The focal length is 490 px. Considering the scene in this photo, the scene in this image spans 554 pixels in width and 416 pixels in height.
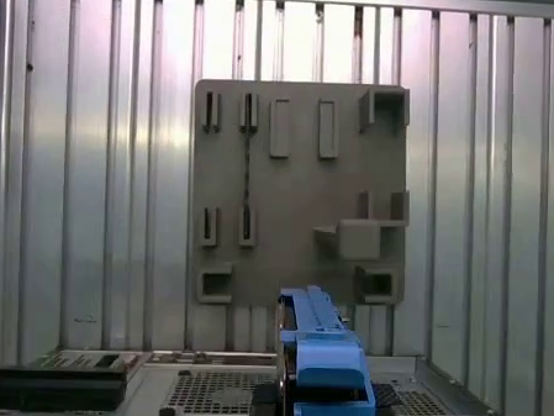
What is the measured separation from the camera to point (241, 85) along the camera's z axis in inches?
18.73

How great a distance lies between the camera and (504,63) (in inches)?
19.66

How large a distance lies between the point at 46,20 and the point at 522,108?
484 mm

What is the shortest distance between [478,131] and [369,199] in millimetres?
139

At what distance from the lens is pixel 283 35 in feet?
1.617

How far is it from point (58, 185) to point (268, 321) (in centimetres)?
24.2

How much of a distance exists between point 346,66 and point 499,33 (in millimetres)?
165

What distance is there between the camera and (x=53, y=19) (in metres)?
0.480

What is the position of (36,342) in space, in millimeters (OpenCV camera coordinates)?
(-231, 129, 470)

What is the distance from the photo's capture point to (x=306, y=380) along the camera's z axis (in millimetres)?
128

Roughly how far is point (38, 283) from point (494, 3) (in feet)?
1.757

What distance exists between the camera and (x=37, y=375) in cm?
33.3

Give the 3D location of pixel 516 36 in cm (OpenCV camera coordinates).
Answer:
(24.8, -17.8, 50.1)

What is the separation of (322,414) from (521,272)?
1.437 feet

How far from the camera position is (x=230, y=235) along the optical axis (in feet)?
1.546

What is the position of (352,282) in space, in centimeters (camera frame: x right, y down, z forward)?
(7.4, 7.3, 47.8)

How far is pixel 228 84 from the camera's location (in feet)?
1.561

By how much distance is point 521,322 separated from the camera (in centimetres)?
49.1
